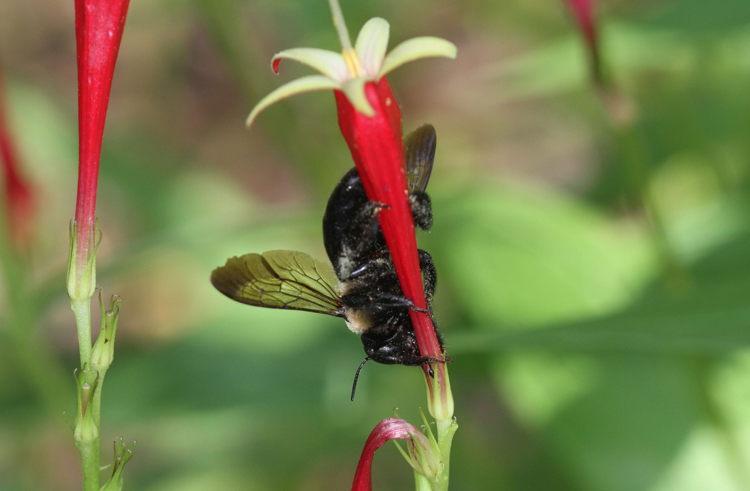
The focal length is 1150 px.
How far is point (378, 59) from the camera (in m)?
0.12
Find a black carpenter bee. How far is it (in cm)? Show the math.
Location: (352, 266)
Edges: (251, 304), (429, 205)
Apparent size = √((429 - 251)² + (304 - 205)²) = 204 px
True size ≈ 2.4 cm
Depth = focal length × true size / apparent size = 1150 × 2.4 / 204 = 13.5 cm
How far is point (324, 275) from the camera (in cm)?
13.6
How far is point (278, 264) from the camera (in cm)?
13.0
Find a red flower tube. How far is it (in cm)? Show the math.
Location: (388, 190)
Edges: (366, 84), (431, 356)
Apparent size = √((431 - 366)² + (356 - 84)²) = 280 px
True size ≈ 2.9 cm
Depth = focal length × true size / apparent size = 1150 × 2.9 / 280 = 11.9 cm
